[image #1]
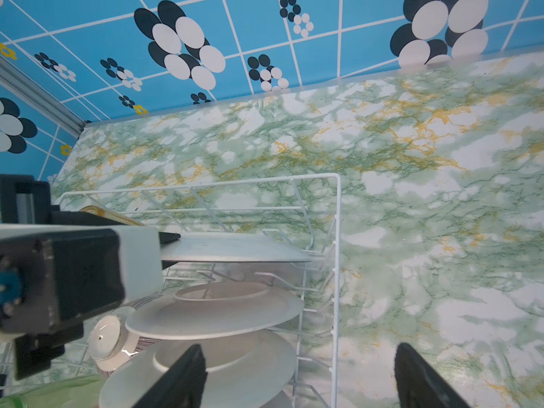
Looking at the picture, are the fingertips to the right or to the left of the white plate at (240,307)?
Right
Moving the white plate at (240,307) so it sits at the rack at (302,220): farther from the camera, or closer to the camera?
Farther
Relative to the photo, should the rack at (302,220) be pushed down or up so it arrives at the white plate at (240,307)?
Down
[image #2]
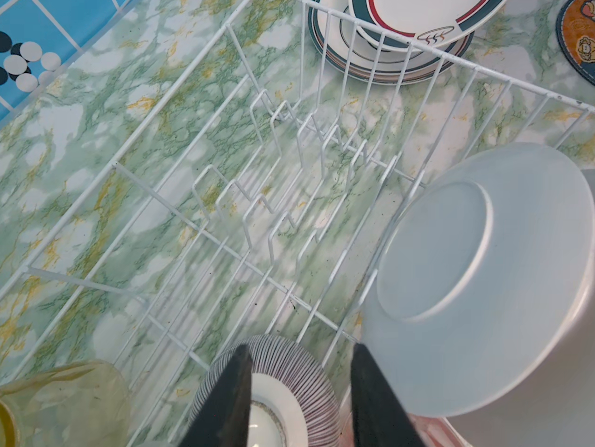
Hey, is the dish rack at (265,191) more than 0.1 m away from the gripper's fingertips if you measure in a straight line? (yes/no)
Yes
